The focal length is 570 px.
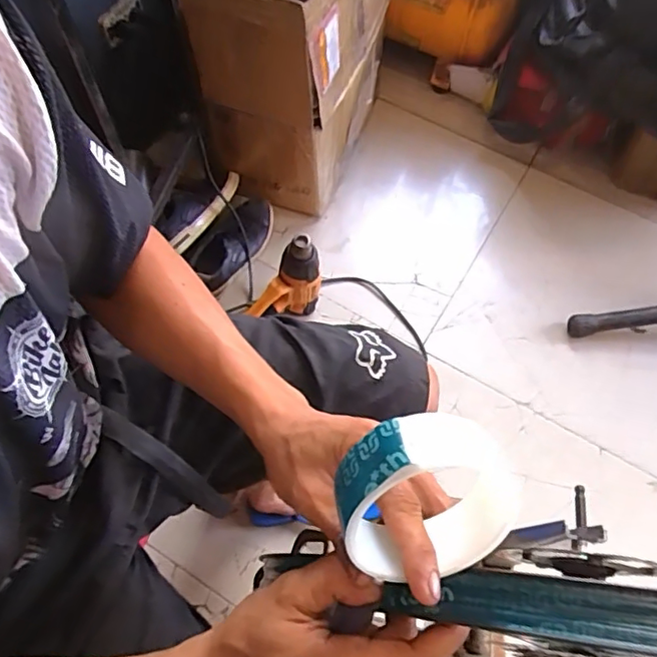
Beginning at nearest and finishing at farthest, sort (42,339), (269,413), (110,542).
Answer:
(42,339) → (269,413) → (110,542)

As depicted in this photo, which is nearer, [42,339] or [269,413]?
[42,339]

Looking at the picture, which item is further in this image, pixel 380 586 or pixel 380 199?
pixel 380 199

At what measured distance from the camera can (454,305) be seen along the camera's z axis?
122.8 centimetres

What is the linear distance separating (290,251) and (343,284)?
24.5 cm

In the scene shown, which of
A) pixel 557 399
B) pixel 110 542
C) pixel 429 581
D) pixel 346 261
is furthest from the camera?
pixel 346 261

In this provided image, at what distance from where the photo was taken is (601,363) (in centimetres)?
117.5

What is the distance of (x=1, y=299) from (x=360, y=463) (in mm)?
192

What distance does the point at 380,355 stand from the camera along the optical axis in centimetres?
58.2

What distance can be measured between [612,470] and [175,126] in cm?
123.2

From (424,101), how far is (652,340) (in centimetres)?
79.7

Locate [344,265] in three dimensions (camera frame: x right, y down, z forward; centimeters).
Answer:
(3.4, -13.9, 126.0)

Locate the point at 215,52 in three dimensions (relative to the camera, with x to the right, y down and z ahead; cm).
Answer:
(-20.1, -49.2, 101.2)

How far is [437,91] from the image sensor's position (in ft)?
4.840

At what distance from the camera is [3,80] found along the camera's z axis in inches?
9.93

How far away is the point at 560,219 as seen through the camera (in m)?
1.342

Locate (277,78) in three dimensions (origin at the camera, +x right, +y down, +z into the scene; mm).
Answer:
(-89, -441, 1001)

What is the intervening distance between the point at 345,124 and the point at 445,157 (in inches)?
13.95

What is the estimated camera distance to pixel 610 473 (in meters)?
1.077

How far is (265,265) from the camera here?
1.245 metres

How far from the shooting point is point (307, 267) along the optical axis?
40.37 inches

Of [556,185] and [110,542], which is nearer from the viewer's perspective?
[110,542]

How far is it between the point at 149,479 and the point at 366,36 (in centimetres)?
99.3
